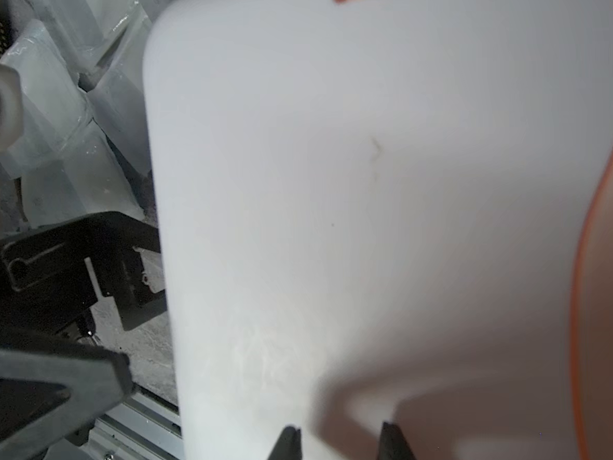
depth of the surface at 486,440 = 8 centimeters
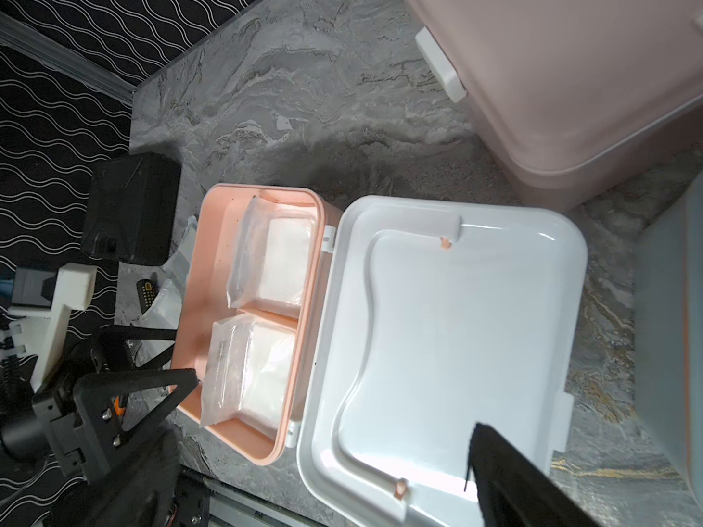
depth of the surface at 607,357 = 27 centimeters
